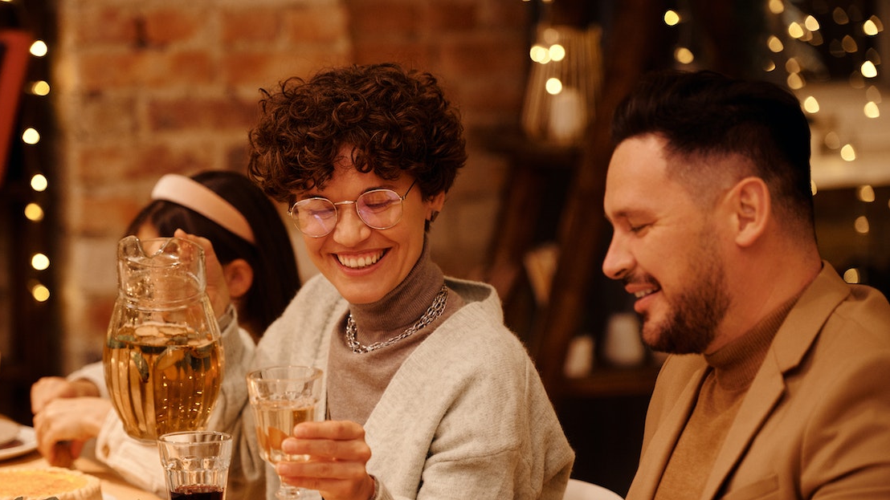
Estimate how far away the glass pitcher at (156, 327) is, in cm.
242.6
